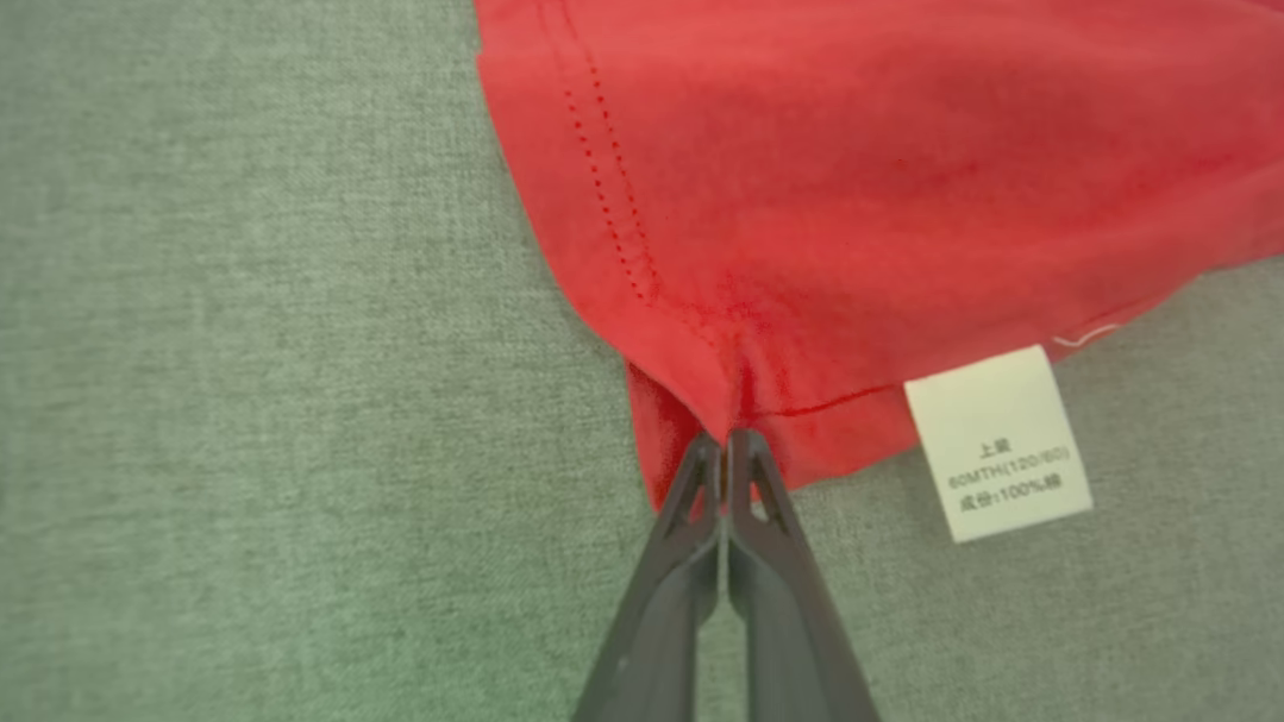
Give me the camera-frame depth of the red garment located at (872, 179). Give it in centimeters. The depth is 11.8 cm.
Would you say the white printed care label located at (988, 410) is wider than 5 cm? no
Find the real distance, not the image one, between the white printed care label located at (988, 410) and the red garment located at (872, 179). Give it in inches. Around 2.1 in, point to point.
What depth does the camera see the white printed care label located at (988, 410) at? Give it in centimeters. Around 11.0 cm.
